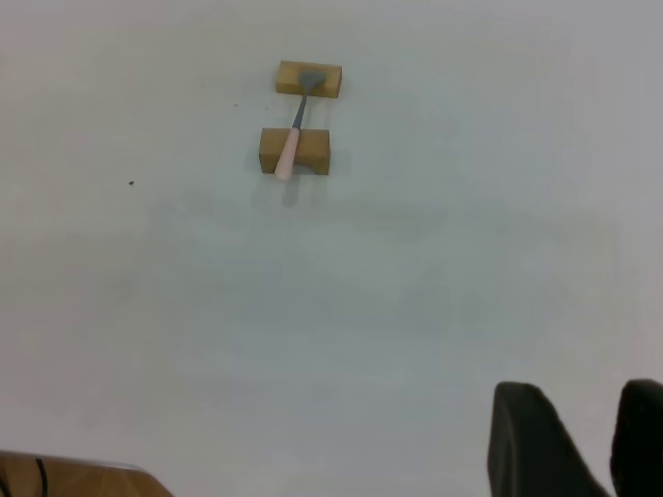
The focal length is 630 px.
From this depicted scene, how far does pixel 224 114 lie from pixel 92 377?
0.272 metres

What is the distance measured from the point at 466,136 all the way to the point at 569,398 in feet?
0.832

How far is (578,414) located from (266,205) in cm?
30.0

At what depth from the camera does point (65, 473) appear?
441mm

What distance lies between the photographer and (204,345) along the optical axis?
1.615 ft

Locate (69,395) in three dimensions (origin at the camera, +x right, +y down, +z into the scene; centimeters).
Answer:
(-19.1, 10.6, 47.5)

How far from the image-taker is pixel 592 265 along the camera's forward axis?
0.523m

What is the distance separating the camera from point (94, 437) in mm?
459

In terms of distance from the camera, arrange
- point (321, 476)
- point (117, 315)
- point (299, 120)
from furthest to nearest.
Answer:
point (299, 120) > point (117, 315) > point (321, 476)

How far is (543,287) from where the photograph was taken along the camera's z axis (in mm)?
514

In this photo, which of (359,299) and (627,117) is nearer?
(359,299)

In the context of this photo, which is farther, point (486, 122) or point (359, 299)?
point (486, 122)

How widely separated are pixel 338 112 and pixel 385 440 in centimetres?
31.2

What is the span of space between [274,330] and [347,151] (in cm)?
18.8

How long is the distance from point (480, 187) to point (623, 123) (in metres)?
0.158

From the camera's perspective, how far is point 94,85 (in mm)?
627

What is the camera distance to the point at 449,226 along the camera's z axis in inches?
21.40

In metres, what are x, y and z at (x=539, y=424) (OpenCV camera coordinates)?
(0.035, 0.028, 0.104)

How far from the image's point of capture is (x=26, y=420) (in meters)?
0.465

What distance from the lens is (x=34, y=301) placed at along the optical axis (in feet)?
1.681

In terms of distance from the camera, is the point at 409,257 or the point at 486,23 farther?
the point at 486,23

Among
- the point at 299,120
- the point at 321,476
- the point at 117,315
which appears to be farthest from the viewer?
the point at 299,120

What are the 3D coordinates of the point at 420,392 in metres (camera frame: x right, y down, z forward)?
(0.070, 0.104, 0.472)
